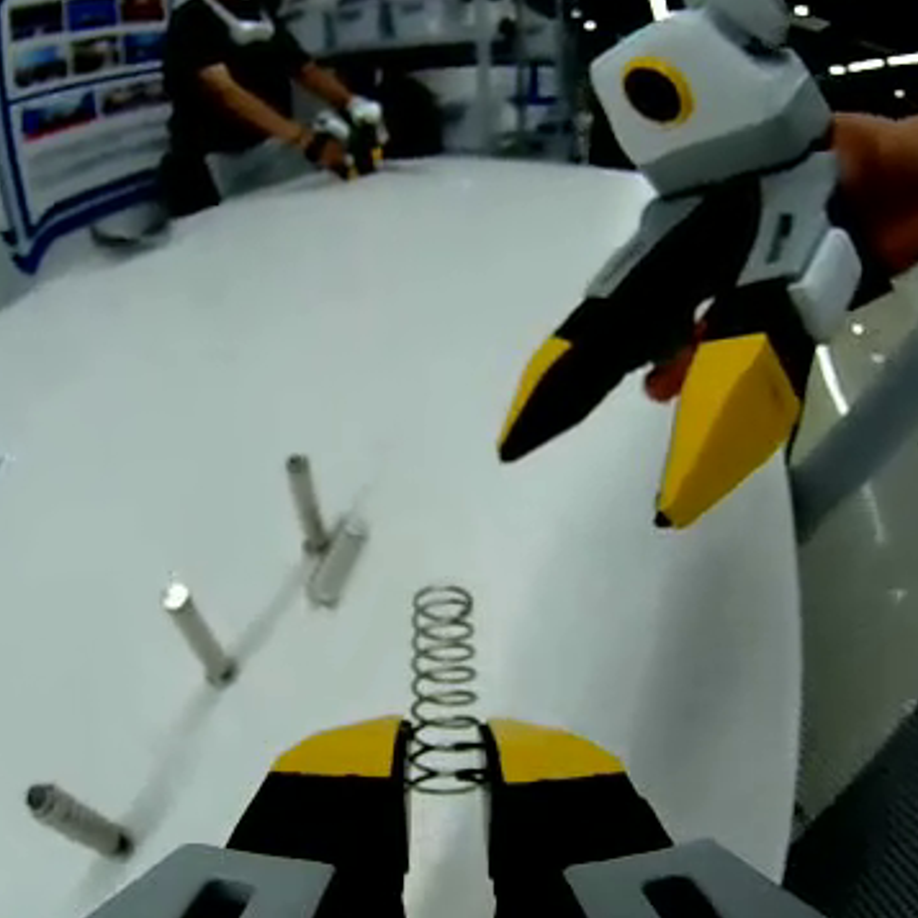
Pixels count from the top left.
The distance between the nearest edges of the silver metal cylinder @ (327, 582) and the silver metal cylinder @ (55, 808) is 14.3 centimetres.
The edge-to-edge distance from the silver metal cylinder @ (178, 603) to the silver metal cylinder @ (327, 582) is 5.3 centimetres.
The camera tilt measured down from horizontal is 38°.
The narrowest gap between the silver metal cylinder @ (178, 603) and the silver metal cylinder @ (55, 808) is 8.0 centimetres.
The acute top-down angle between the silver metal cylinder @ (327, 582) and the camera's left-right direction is 76°.
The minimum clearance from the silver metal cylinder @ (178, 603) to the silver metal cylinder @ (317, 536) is 7.6 centimetres.
